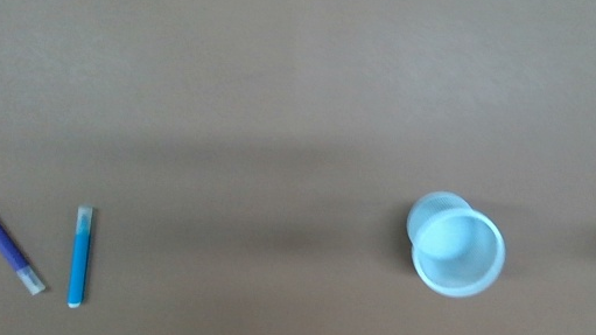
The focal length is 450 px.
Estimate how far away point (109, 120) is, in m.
0.521
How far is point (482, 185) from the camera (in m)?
0.532
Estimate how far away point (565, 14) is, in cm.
48.5
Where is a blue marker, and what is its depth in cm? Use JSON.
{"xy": [79, 255], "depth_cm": 55.0}
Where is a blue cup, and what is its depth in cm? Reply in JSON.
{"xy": [456, 245], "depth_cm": 54.5}
